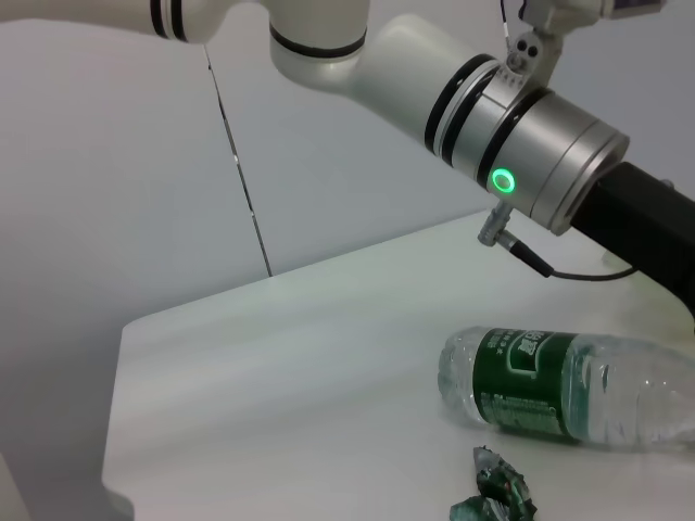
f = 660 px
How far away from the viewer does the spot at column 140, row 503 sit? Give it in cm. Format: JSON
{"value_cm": 42.8}
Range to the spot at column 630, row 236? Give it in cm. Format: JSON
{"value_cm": 34.0}
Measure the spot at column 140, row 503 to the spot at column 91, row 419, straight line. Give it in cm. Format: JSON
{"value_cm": 49.5}
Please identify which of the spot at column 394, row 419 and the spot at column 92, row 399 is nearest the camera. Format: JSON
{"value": "spot at column 394, row 419"}
